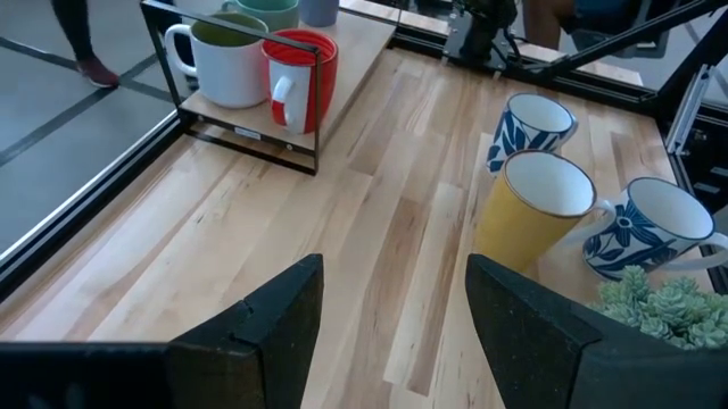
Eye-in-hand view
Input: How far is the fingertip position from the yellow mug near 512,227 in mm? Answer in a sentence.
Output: It measures 305mm.
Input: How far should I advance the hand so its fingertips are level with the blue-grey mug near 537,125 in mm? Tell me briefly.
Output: Roughly 386mm ahead of the tips.
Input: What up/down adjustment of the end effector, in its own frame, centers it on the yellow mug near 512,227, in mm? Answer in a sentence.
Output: The gripper should go 94mm down.
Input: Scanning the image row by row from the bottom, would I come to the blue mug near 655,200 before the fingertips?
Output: No.
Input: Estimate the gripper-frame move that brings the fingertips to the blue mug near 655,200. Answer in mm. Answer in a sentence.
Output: You'd move 311mm right, 76mm down and 289mm forward.
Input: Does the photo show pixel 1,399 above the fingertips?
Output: No.
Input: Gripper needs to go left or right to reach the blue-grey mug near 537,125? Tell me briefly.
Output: Confirmed: right.
